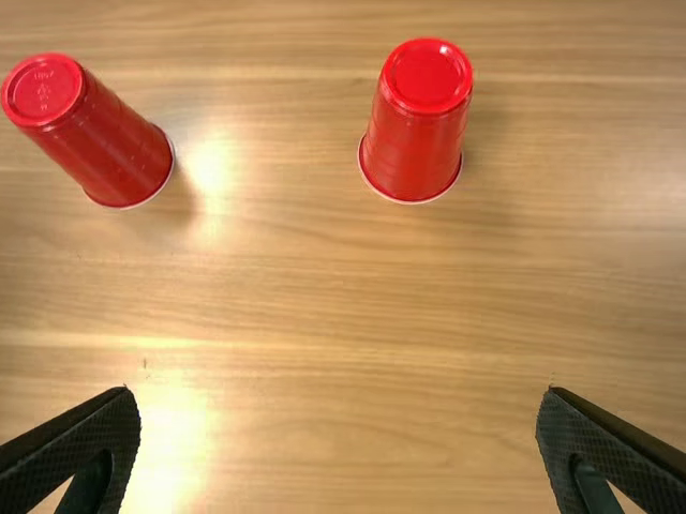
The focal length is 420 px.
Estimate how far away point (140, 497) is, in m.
0.33
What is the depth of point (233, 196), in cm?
39.2
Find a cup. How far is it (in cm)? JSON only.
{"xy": [411, 160], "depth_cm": 32.4}
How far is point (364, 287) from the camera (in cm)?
36.2
